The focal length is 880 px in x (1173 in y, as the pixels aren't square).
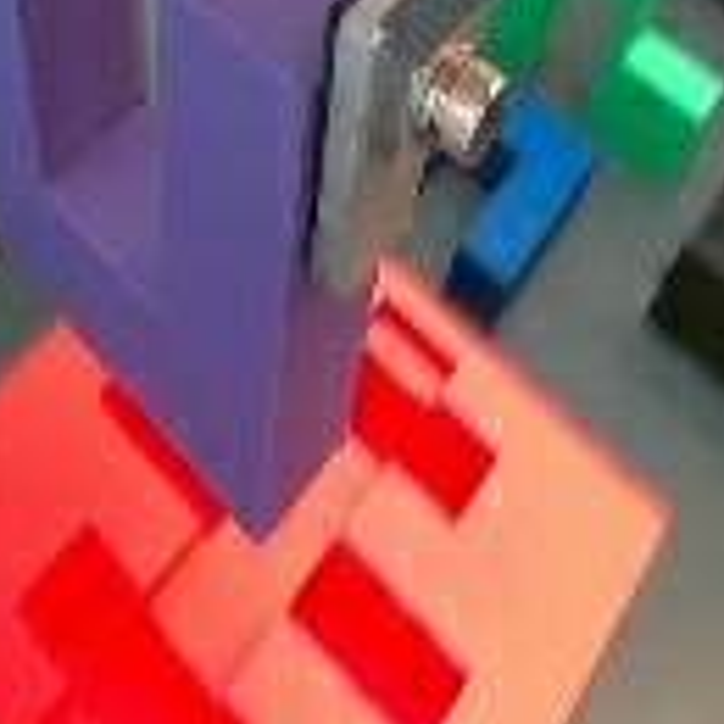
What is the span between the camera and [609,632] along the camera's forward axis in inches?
13.65

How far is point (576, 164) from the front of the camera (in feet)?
1.62

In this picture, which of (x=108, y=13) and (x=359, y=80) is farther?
(x=108, y=13)

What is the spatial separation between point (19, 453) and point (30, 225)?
141 mm

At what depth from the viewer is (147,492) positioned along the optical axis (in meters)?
0.34

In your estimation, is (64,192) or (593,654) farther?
(593,654)

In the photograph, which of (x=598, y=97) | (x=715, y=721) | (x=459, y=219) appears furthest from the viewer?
(x=598, y=97)

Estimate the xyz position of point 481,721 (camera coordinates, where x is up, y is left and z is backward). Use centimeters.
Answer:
(-9.5, -4.1, -32.2)

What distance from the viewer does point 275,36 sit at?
0.417 ft

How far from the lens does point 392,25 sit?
0.12 meters

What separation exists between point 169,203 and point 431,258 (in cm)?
33.7

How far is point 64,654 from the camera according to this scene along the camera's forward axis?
340mm

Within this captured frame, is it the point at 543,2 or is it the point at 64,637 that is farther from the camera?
the point at 543,2

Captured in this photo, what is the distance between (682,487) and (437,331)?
14.2 cm

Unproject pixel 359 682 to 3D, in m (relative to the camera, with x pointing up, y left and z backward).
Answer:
(-0.099, 0.002, -0.367)

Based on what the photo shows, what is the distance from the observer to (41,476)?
328mm

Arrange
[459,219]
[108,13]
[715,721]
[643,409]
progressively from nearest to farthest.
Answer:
1. [108,13]
2. [715,721]
3. [643,409]
4. [459,219]

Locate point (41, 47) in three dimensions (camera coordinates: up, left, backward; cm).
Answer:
(5.0, 6.8, -17.7)

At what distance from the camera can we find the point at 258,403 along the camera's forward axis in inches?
6.76

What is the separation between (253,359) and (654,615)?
0.995ft

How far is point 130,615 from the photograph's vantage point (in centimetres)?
34.6

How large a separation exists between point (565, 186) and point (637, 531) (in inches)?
6.62

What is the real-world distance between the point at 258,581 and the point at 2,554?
3.85 inches
